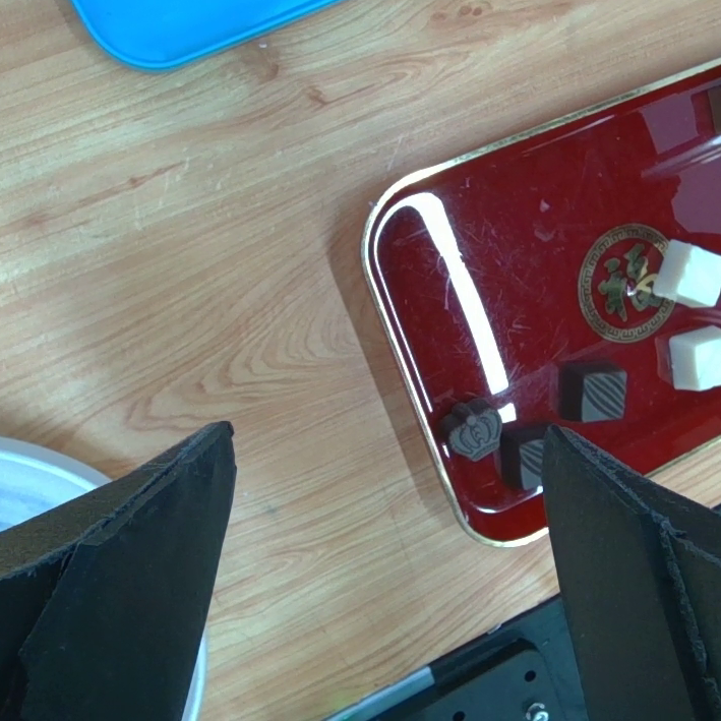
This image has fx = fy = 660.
<question>In the camera image, with column numbers increasing rightward, does the white cube at (691, 277) have a smaller or larger column number than the gripper?</question>
<answer>larger</answer>
<question>Which side of the white cube at (691, 277) do I nudge, left or right, so it ends up closer to the middle of the image?</question>
<answer>right</answer>
